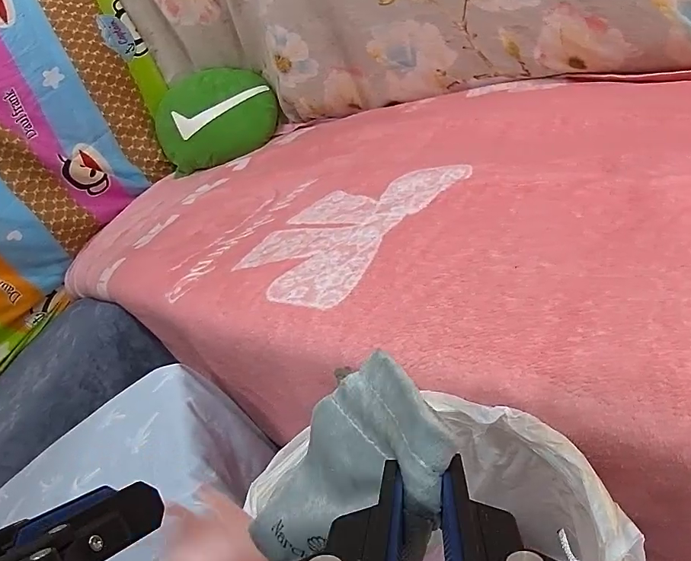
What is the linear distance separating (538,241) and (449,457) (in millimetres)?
295

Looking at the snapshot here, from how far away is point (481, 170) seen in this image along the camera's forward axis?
0.522 m

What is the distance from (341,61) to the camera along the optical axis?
1.025m

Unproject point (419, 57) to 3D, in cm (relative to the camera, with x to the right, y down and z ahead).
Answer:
(13.3, -46.7, 89.4)

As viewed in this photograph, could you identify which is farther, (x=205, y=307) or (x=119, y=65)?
(x=119, y=65)

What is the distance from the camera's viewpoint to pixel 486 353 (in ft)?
0.957

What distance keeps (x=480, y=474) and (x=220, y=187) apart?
82.1cm

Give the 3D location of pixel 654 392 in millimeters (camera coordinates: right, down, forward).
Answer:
(167, 56, 213)

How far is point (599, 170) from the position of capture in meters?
0.423

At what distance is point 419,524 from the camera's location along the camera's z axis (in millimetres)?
113

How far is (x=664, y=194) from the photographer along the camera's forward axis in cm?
34.7

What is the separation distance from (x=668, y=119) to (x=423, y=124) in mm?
397

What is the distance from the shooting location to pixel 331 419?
0.141m

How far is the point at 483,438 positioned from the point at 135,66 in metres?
1.326

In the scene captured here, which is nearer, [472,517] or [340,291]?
[472,517]

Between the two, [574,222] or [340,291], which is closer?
[574,222]

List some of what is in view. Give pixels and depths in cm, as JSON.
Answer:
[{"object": "grey pouch", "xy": [359, 451], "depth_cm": 13.2}]

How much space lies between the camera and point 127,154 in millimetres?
1182
